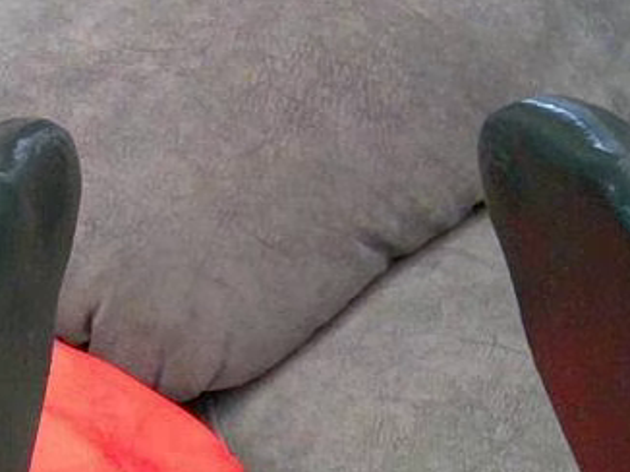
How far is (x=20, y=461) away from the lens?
7.6 cm

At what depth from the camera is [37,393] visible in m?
0.081

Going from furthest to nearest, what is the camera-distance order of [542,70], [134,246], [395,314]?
[542,70] > [395,314] > [134,246]

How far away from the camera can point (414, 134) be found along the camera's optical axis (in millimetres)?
402

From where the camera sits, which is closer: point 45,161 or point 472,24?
point 45,161

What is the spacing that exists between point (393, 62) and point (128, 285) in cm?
17.5

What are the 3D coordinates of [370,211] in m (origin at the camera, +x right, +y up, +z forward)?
(0.025, 0.012, 0.390)

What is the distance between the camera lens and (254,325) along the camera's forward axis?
363 millimetres

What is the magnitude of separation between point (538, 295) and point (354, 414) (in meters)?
0.266

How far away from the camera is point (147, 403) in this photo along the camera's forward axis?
32.8cm

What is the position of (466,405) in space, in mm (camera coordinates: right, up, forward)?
(62, -71, 346)

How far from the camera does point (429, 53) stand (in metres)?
0.412

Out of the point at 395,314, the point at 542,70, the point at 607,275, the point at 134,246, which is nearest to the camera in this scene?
the point at 607,275

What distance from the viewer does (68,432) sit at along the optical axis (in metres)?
0.294

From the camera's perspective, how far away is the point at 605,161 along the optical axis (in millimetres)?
79

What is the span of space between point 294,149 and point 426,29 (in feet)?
0.346

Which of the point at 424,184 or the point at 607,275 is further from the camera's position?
the point at 424,184

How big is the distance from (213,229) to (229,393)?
0.084 m

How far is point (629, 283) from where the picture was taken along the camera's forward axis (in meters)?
0.074

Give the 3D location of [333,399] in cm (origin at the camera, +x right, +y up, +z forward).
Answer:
(0.7, -7.3, 36.0)

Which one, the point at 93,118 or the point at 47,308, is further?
the point at 93,118

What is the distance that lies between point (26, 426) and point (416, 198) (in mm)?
339

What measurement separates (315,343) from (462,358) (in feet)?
0.224
